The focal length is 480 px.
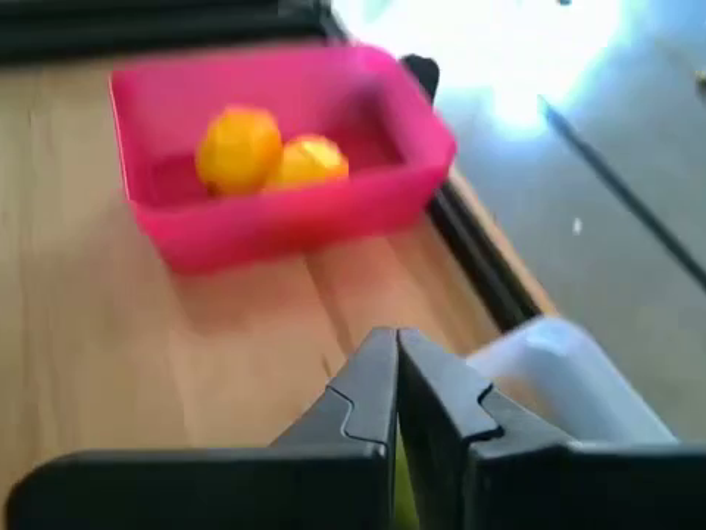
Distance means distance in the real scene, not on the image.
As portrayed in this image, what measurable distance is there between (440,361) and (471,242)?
0.230 m

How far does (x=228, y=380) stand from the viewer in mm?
249

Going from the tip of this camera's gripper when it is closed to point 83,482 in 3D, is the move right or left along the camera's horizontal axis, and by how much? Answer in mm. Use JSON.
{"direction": "left", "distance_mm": 31}

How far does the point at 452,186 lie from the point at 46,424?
0.875 ft

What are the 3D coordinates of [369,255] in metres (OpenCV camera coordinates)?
(0.011, -0.006, 0.308)

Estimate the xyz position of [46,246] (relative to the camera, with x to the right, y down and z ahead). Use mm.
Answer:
(-181, -11, 282)

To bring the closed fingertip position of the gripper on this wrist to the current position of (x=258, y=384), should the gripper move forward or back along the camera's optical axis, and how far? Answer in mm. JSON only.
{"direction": "forward", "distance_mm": 141}

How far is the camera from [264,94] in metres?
0.328

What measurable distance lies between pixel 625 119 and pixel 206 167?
2186 mm

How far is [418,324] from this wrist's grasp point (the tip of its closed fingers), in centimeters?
17.6

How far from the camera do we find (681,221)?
5.472ft

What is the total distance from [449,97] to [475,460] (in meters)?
2.049

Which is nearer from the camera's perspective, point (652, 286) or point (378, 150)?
point (378, 150)

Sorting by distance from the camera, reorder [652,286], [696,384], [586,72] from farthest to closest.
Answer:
[586,72] > [652,286] > [696,384]

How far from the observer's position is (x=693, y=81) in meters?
2.269

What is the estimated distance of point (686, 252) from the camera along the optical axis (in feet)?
5.186

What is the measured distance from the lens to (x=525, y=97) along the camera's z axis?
2.013 meters

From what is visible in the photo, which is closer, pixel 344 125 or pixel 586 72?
pixel 344 125

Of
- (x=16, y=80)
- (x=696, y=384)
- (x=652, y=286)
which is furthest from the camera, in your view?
(x=652, y=286)

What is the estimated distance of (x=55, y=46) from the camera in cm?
37.1

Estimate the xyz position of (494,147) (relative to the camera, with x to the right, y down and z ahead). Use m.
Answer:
(0.532, -0.438, 1.784)

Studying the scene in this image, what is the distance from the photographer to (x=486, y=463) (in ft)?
0.179

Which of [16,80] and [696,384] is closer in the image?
[16,80]

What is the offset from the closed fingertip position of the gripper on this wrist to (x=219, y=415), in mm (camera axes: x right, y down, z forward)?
(-78, 56, 129)

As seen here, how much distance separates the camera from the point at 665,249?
5.163 ft

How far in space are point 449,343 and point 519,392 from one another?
0.046 metres

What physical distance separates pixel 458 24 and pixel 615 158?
103.6 cm
